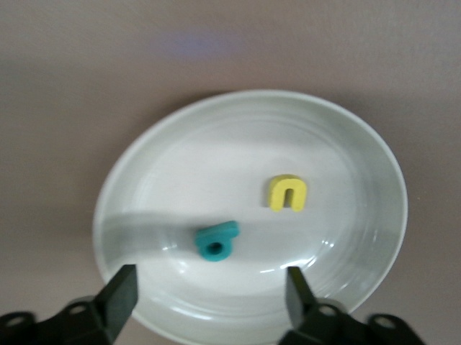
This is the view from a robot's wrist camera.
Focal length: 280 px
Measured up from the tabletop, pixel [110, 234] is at two centimetres.
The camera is seventeen centimetres above the tabletop.
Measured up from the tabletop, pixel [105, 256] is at three centimetres.
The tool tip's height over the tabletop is four centimetres.
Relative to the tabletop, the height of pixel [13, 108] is zero centimetres.
